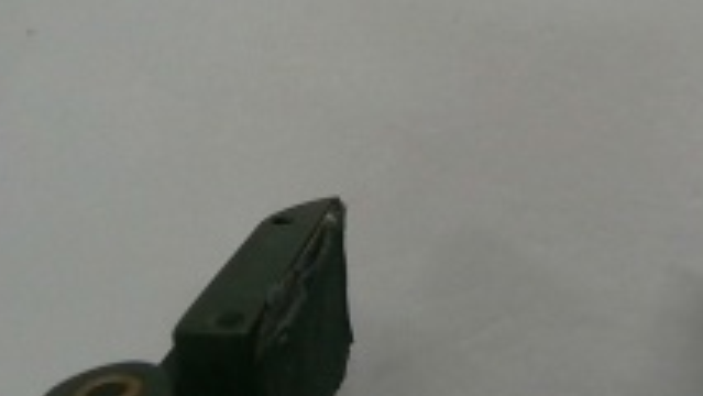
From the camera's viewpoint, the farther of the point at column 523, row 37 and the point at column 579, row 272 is the point at column 523, row 37.
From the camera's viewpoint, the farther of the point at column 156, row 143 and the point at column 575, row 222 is the point at column 156, row 143.
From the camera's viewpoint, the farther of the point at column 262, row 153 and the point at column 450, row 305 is the point at column 262, row 153.
